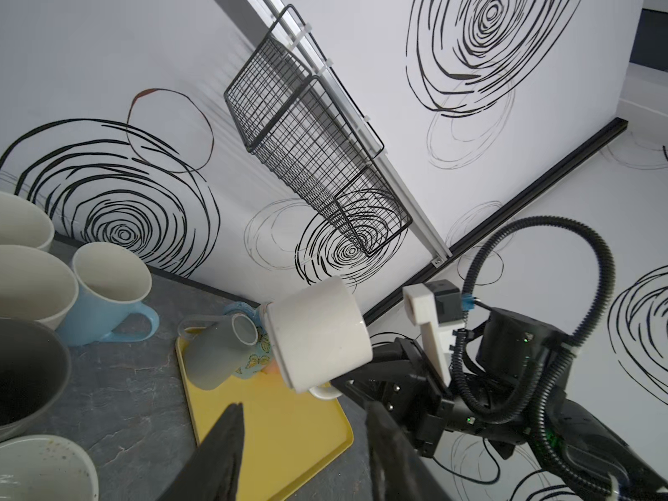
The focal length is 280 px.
**Question:** depth from camera for the spot at (156, 89)
A) 20.4 cm B) 63.1 cm C) 35.9 cm
**Answer:** C

**Question:** Along the viewing direction, how far away is the spot at (326, 325)?
A) 12.4 cm B) 3.3 cm C) 6.4 cm D) 23.9 cm
**Answer:** D

**Question:** Which has the larger depth value, the spot at (305, 431) or the spot at (183, 62)?
A) the spot at (305, 431) B) the spot at (183, 62)
**Answer:** A

**Question:** How far is the spot at (630, 326) from where the picture was taken?
A) 26.4 cm B) 42.3 cm C) 108.9 cm D) 67.9 cm
**Answer:** D

**Question:** Does the spot at (178, 459) fall at a range of less than 80 cm from the camera?
A) Yes B) No
**Answer:** A

**Question:** How far is the spot at (605, 435) from where the picture was taken?
A) 56.2 cm B) 27.4 cm C) 13.3 cm
**Answer:** B

**Question:** Calculate the distance from the spot at (183, 62) to the spot at (178, 459).
A) 47.8 cm B) 173.8 cm C) 91.1 cm
**Answer:** A

